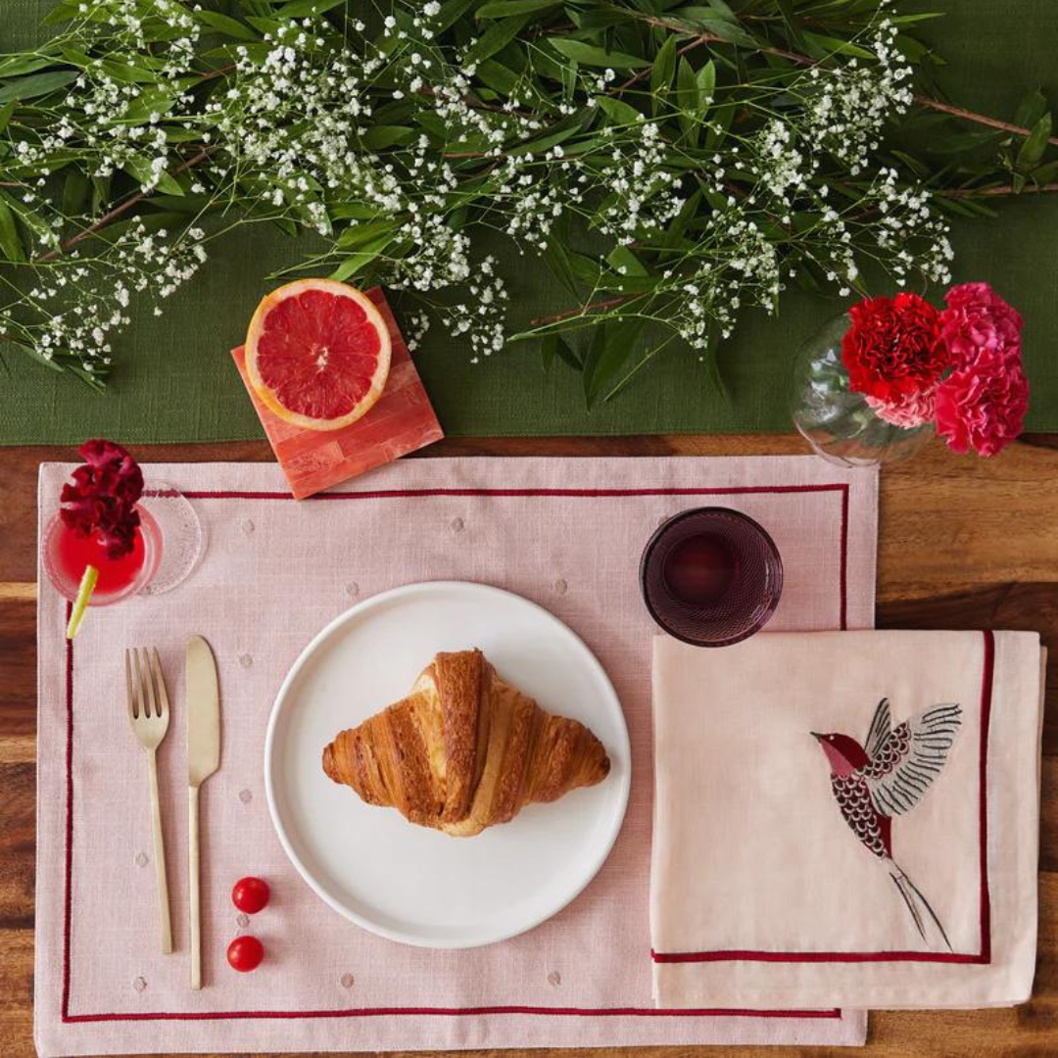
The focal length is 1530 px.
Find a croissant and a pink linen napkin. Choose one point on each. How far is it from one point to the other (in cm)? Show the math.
Croissant: at (464, 751), depth ≈ 85.5 cm
Pink linen napkin: at (847, 819), depth ≈ 91.9 cm
Gap across the image ≈ 23.3 cm
Depth gap = 91.9 - 85.5 = 6.4 cm
Distance = √(gap across the image² + depth gap²) = √(23.3² + 6.4²) = 24.2 cm
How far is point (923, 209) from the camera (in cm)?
88.9
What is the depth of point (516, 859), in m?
0.924
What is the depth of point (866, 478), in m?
0.923
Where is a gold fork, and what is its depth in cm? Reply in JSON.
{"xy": [150, 740], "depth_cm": 91.8}
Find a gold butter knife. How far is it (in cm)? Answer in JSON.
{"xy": [200, 766], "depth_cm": 91.6}
